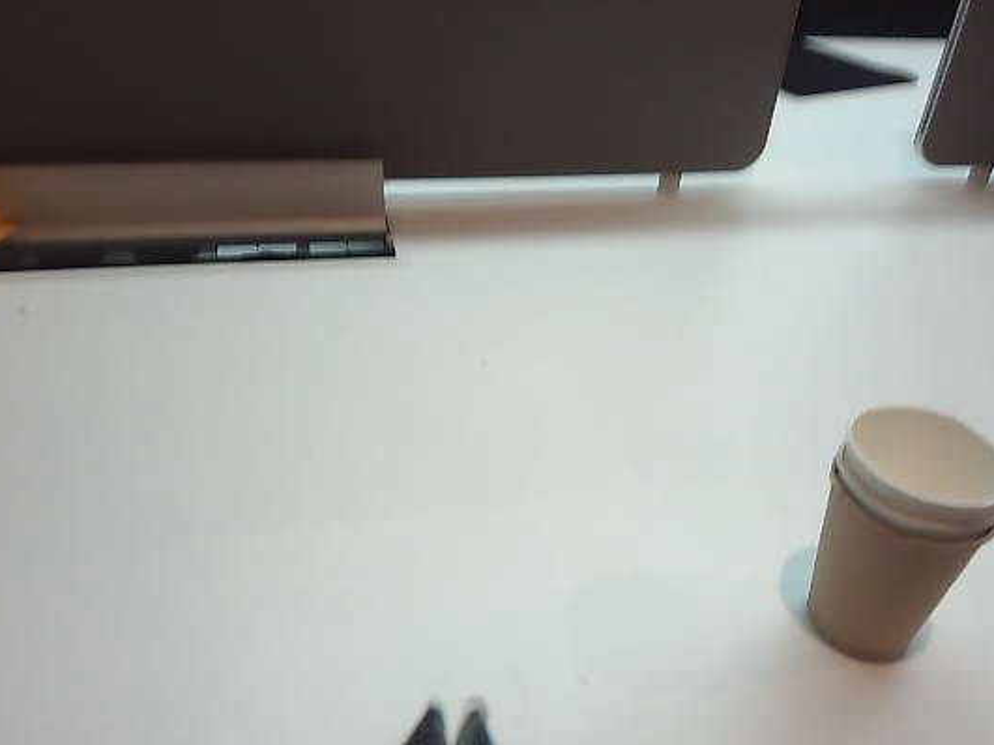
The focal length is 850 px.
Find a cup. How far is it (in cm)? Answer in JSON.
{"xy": [899, 523], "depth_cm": 37.4}
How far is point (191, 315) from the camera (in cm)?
66.3
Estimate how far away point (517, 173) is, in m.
0.884
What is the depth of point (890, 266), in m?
0.825
